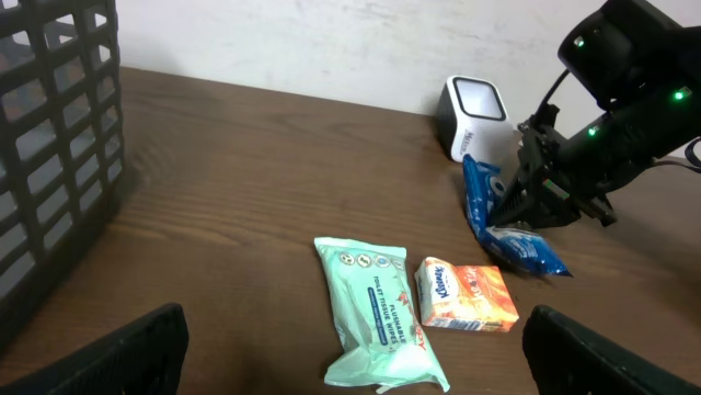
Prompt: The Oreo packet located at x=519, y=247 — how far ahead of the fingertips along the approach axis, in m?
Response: Around 0.214 m.

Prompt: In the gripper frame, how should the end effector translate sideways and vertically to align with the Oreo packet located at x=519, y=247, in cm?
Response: 16.0 cm right, then 11.9 cm down.

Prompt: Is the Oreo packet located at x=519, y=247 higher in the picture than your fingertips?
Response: Yes.

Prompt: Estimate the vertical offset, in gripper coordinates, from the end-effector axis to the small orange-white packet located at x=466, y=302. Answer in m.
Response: 0.122 m down.

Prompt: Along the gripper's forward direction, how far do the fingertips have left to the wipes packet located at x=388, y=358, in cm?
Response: Around 9.0 cm.

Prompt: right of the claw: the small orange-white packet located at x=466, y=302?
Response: Yes.

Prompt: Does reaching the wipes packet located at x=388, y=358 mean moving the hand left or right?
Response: Right.

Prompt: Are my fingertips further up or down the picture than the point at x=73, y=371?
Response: Up.

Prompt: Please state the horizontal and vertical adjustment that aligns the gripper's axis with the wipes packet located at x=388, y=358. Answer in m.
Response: 0.024 m right, then 0.122 m down.

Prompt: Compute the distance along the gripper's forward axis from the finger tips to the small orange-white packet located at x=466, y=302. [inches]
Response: Around 5.6 in.

